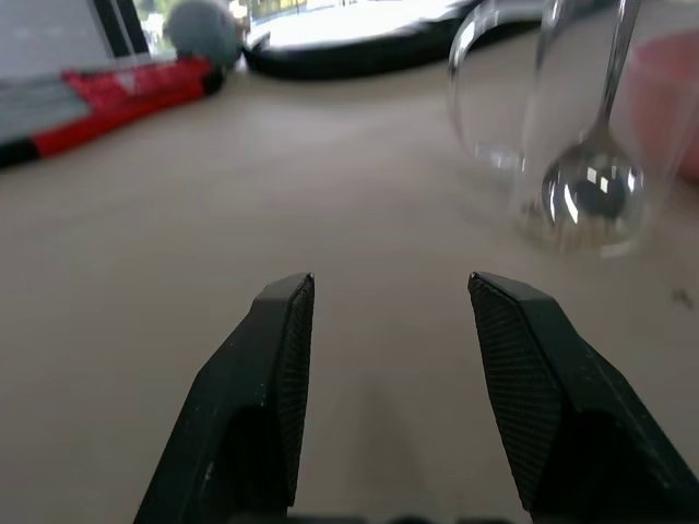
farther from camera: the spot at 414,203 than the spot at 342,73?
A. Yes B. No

B.

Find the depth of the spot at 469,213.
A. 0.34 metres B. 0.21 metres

B.

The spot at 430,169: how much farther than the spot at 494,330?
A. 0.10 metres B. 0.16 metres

B.

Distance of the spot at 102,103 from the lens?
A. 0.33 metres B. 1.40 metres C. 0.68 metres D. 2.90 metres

A.

